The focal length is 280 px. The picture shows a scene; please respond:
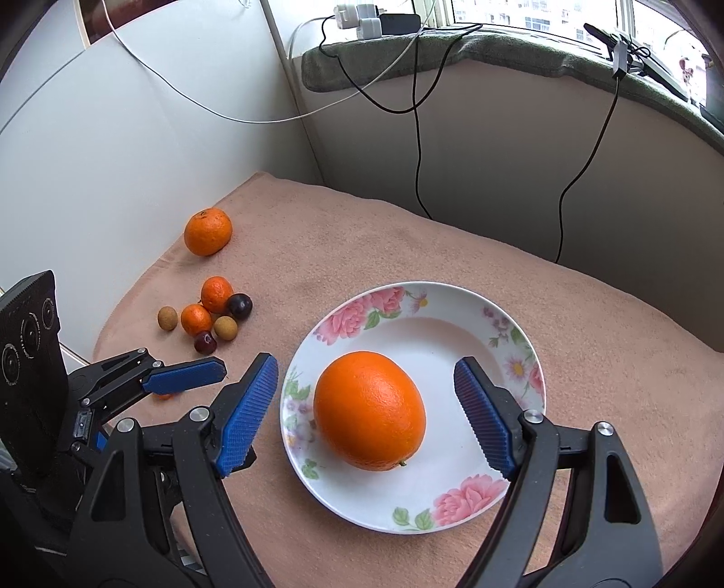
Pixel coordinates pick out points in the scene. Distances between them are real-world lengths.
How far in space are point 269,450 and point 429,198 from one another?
417mm

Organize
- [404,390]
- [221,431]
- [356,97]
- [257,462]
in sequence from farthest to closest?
1. [356,97]
2. [257,462]
3. [404,390]
4. [221,431]

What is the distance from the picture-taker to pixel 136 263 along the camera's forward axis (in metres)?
0.332

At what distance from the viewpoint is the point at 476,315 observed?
19.1 cm

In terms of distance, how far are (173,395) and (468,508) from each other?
28.0 centimetres

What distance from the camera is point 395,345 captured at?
211 mm

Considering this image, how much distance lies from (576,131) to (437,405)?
0.325 metres

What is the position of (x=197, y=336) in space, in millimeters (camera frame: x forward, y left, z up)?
(243, 168, -52)

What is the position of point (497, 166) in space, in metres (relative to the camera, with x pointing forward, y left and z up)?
(0.318, -0.179, 0.159)

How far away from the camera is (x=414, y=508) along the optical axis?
0.125 meters

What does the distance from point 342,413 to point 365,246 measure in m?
0.190

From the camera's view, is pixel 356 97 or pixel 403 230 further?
pixel 356 97

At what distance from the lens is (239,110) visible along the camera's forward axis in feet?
1.228

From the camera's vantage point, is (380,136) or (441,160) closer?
(441,160)

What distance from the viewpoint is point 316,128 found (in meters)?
0.481

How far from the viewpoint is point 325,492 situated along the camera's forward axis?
5.35 inches

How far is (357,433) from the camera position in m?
0.126

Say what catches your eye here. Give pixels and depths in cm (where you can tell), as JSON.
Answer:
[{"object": "large orange", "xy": [368, 410], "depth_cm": 13.2}, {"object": "white wall", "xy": [113, 158]}, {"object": "flowered white plate", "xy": [506, 326], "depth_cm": 17.6}]
